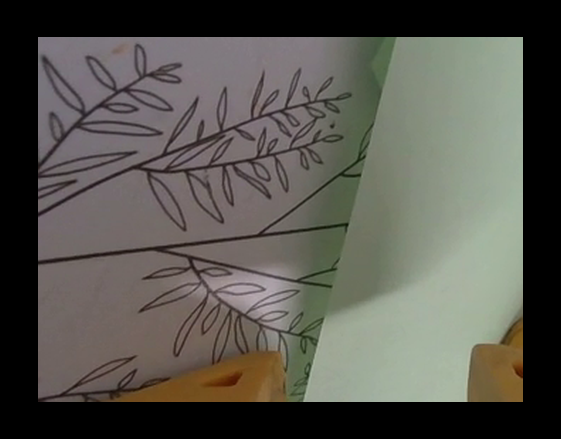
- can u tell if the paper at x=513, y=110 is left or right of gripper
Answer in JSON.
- {"estimate": "right"}
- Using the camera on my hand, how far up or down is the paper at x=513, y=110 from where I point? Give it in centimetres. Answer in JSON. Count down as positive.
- {"down_cm": -3.2}
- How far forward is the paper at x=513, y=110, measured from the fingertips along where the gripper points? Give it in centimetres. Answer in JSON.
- {"estimate_cm": 4.3}
